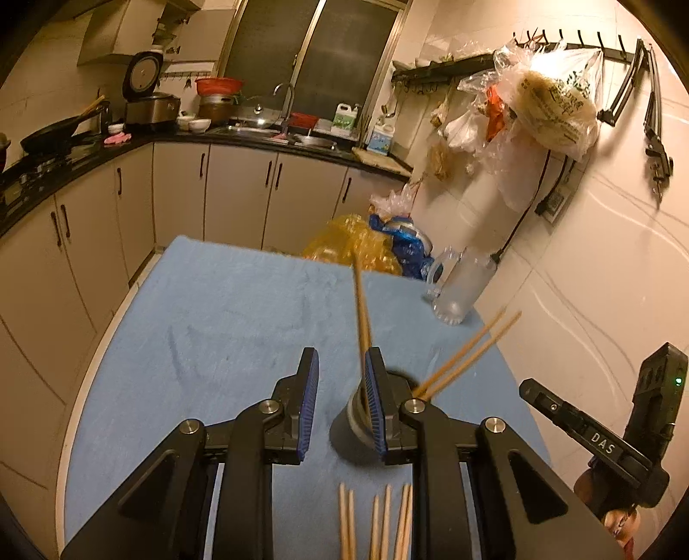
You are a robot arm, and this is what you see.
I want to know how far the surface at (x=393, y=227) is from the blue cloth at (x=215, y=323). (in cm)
77.4 centimetres
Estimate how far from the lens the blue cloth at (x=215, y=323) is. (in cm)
34.6 centimetres
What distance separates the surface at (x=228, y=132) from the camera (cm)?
118.3 centimetres
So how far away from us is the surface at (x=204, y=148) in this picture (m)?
1.073 metres
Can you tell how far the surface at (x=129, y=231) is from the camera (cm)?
100.7 centimetres
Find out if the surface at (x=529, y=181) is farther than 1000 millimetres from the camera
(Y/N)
N
